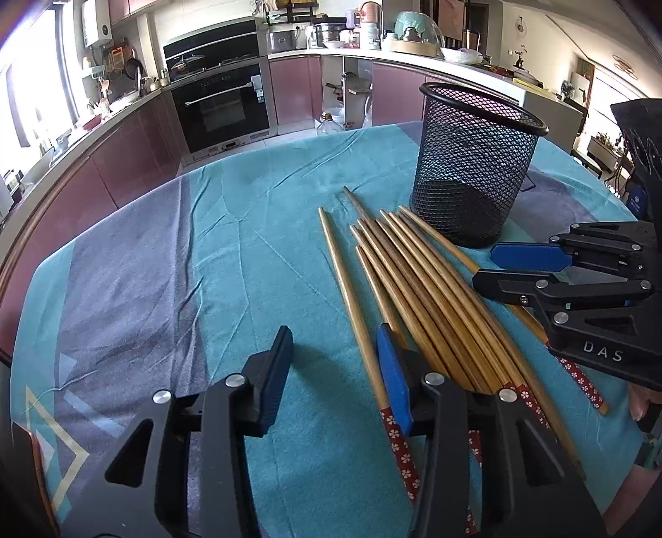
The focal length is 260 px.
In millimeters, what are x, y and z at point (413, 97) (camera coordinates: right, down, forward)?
(313, -652, 787)

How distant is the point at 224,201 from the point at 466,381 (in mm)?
200

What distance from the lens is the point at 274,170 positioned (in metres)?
0.211

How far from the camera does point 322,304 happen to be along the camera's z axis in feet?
0.414

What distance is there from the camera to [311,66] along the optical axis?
5.073 ft

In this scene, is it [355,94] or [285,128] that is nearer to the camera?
[355,94]

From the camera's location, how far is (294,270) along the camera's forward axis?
0.141 m

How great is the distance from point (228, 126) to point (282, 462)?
2236 millimetres

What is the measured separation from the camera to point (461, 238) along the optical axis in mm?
144

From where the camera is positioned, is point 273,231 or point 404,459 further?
point 273,231

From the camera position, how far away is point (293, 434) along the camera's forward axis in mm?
86

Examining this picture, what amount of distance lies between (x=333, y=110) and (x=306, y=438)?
1912 millimetres

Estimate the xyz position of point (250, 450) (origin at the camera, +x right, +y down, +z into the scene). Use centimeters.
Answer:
(-3.4, 7.6, 8.1)

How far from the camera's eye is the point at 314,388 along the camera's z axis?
0.326 feet

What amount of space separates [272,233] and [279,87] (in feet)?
6.871

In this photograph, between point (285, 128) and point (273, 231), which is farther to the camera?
point (285, 128)

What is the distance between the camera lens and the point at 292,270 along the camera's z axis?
14.1 centimetres

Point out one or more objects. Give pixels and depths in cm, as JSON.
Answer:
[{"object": "teal tablecloth", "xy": [257, 248], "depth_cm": 15.3}]
